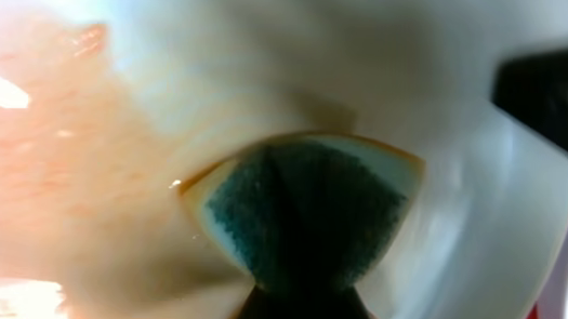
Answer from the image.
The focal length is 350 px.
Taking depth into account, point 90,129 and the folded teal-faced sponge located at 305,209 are 0.045 m apart.
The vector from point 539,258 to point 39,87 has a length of 0.154 m.
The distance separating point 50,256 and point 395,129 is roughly 0.085 m.
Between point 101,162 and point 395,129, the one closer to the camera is point 101,162.
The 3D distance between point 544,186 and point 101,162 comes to 0.135 m.
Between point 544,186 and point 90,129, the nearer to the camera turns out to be point 90,129.
